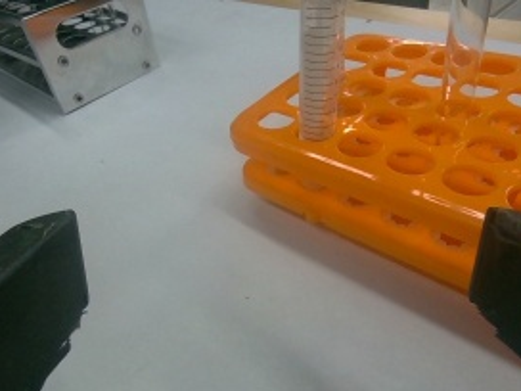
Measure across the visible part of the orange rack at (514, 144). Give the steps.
Actual size ~ 8.7 cm
Edge pixels: (430, 276), (459, 81)
Size in pixels = sqrt((459 - 430)**2 + (276 - 81)**2) = 197 px
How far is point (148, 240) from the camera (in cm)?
22.1
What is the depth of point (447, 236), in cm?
16.1
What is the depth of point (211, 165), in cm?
26.2
